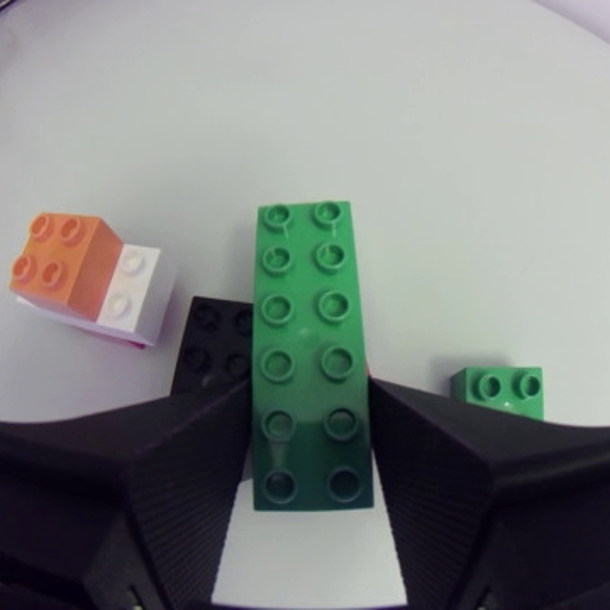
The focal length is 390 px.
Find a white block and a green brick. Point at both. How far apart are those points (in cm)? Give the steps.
White block: pixel (129, 321), depth ≈ 11.8 cm
Green brick: pixel (309, 378), depth ≈ 9.9 cm
Offset across the image ≈ 6.2 cm
Depth offset = 11.8 - 9.9 = 1.9 cm
Distance = sqrt(offset across the image^2 + depth offset^2) = sqrt(6.2^2 + 1.9^2) = 6.5 cm
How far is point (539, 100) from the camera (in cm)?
20.1
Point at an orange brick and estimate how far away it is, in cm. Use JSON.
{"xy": [61, 270], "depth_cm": 10.0}
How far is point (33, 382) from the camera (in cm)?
14.9
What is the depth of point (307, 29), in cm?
23.8
